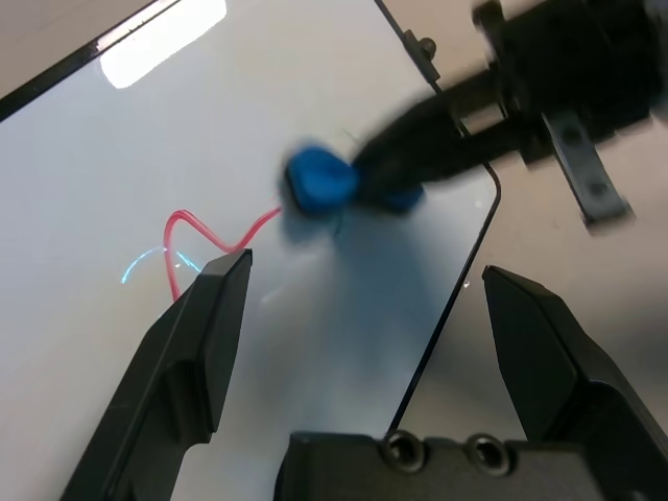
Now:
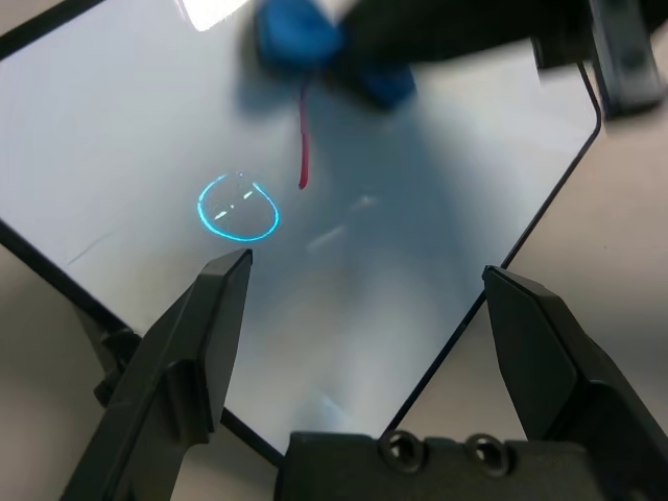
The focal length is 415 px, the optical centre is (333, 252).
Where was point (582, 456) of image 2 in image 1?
on the gripper
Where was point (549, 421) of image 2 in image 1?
on the gripper
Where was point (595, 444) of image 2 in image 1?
on the gripper
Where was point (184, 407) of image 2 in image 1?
on the gripper
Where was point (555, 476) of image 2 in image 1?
on the gripper
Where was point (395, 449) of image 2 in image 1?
on the gripper
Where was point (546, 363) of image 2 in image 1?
on the gripper
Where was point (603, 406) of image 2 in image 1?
on the gripper
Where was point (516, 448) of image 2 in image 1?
on the gripper
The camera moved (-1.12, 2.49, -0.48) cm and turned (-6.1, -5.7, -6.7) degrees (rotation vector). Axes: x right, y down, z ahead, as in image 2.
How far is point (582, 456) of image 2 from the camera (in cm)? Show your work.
In image 1: it moves with the camera, so can't triangulate
Depth ≈ 6.0 cm
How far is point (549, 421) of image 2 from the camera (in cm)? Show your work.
In image 1: it moves with the camera, so can't triangulate
Depth ≈ 8.6 cm
